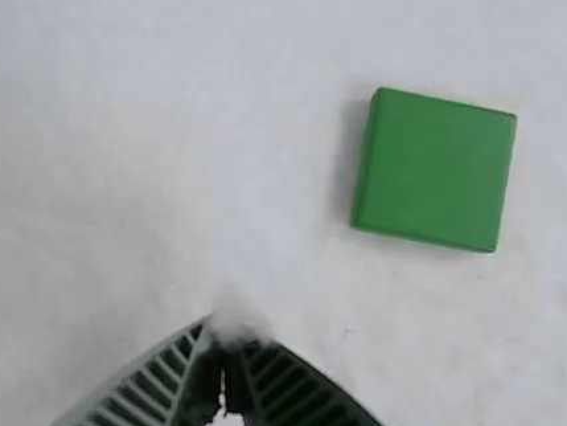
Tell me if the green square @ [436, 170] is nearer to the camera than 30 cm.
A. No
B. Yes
B. Yes
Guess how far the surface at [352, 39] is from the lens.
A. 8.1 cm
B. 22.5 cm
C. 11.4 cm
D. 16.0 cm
D. 16.0 cm
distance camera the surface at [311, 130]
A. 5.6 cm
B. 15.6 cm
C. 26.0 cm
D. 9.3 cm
B. 15.6 cm
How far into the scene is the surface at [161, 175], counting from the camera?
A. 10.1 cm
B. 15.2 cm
B. 15.2 cm
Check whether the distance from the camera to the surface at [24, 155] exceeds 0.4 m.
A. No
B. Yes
A. No
